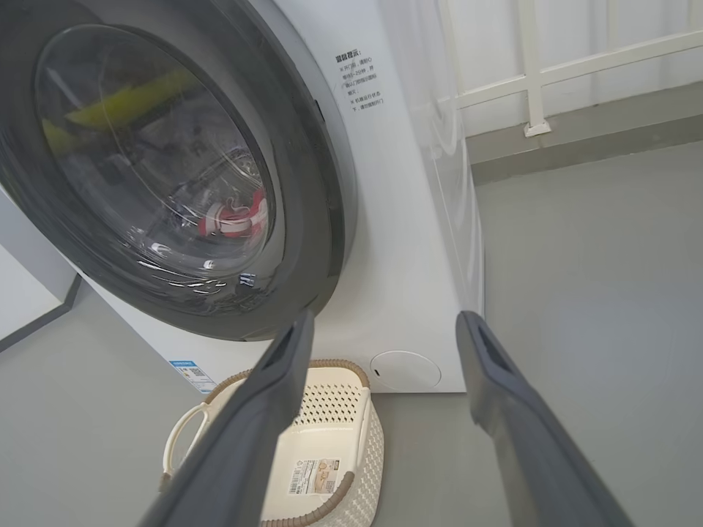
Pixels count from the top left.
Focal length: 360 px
(1) How far back from the lens is the spot at pixel (192, 45) in cm? Roughly is fine.
Solution: 29
(2) Camera-to-spot at pixel (478, 91) range in cm? Roughly is fine.
Solution: 99
(3) camera to the spot at pixel (30, 499) distance pls
Use cm. Roughly is fine.
Solution: 73
(4) Quick sanity check: the spot at pixel (475, 208) more than 40 cm out from the camera?
Solution: yep
(5) Could you figure out which of the spot at pixel (106, 333) and the spot at pixel (271, 181) is farther away?
Solution: spot at pixel (106, 333)
(6) If you measured straight from the spot at pixel (106, 333) to the spot at pixel (507, 20) with a ruler, what would you get in cm? Roughly is fine.
Solution: 154
